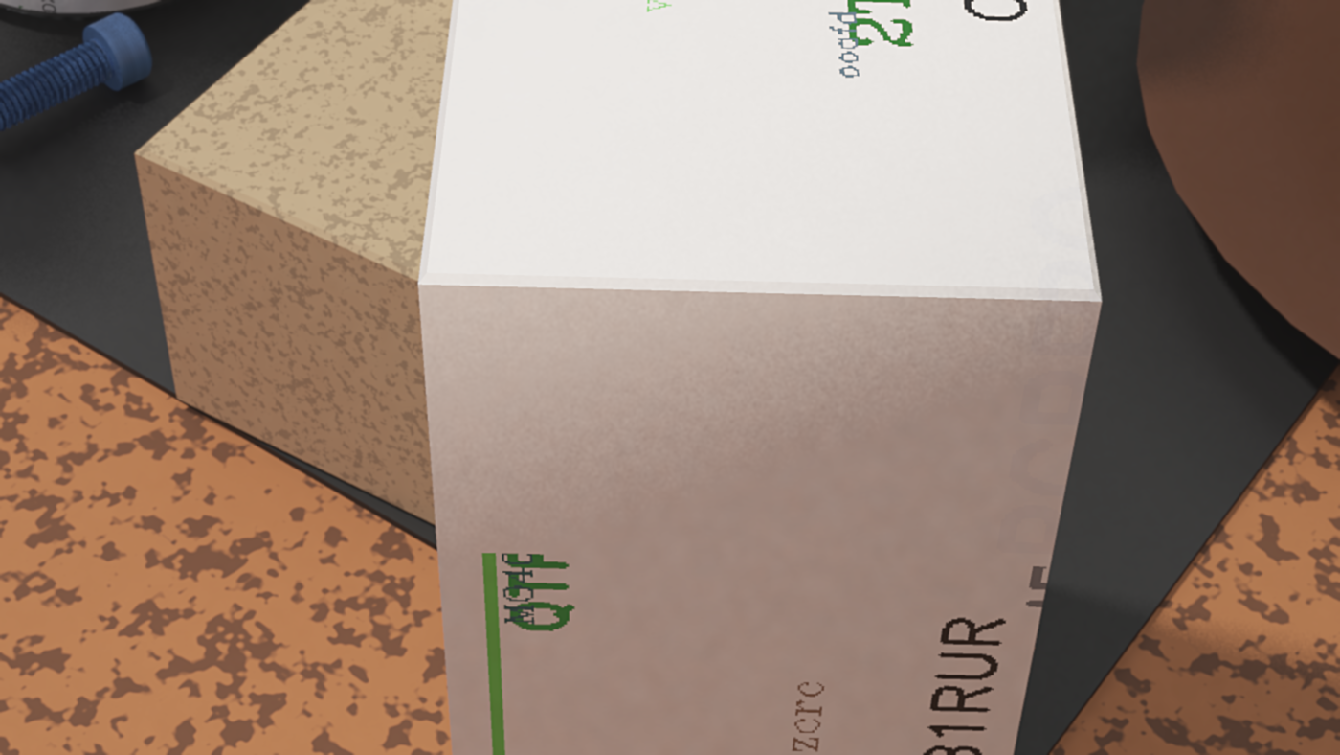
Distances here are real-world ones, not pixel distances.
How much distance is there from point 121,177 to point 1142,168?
0.586ft

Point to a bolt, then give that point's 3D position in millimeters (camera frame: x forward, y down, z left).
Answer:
(78, 70), at (450, -54, 104)

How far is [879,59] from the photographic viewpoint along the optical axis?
271mm

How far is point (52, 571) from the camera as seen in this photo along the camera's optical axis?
383 mm

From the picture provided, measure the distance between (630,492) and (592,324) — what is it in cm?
2.5

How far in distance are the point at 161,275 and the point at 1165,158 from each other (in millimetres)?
166

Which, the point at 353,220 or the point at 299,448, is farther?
the point at 299,448

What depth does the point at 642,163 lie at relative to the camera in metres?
0.259

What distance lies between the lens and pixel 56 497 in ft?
1.291

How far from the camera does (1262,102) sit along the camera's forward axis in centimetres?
44.5

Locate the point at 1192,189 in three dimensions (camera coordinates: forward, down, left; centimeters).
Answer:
(42.2, -3.1, -8.6)

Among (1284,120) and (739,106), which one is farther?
(1284,120)

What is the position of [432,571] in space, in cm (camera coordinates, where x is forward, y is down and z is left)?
(38.5, 2.9, 3.6)

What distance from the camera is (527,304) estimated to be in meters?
0.249

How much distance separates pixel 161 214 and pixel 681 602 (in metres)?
0.130

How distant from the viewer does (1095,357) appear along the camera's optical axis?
41.7 cm

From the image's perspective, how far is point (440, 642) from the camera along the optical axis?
0.375 metres

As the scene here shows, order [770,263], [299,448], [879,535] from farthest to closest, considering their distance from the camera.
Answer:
[299,448] → [879,535] → [770,263]
